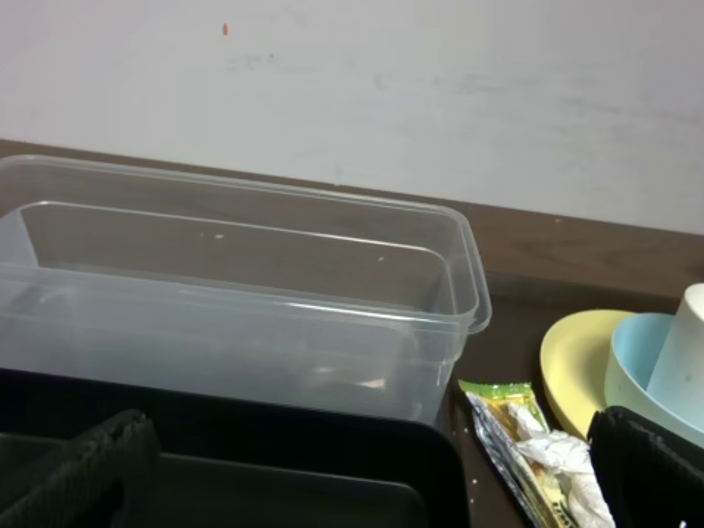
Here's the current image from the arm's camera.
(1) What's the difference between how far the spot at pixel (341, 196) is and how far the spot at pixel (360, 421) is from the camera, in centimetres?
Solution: 8.3
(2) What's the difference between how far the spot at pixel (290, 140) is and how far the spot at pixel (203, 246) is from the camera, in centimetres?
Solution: 23.1
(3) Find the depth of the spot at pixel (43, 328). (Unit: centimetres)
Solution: 25.5
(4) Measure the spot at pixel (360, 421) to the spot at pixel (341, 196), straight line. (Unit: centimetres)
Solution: 15.4
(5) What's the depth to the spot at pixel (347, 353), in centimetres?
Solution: 24.7
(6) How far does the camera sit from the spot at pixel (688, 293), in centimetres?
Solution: 28.9
